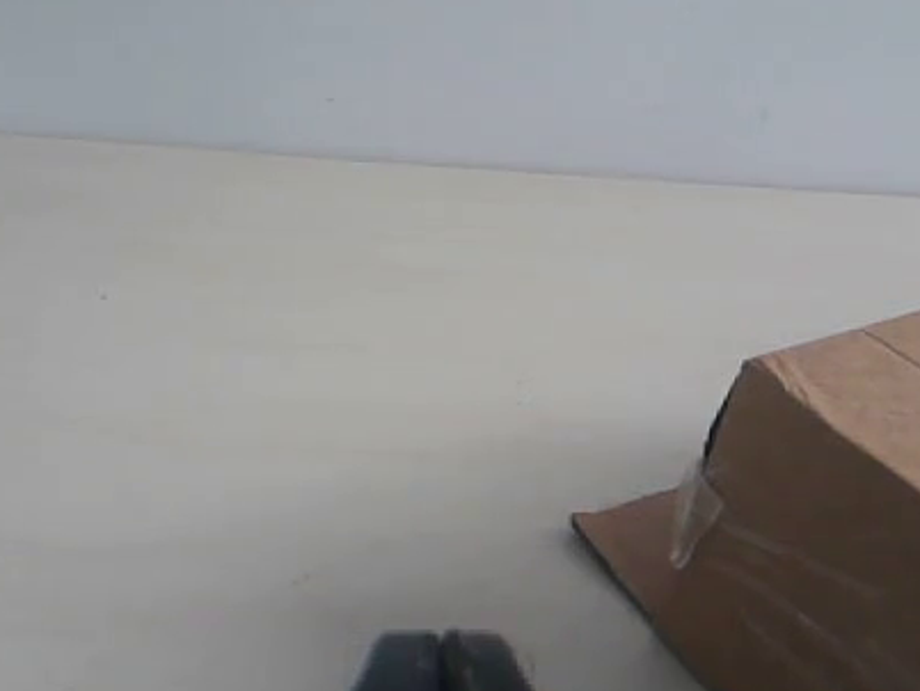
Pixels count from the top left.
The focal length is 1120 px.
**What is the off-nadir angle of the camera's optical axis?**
~58°

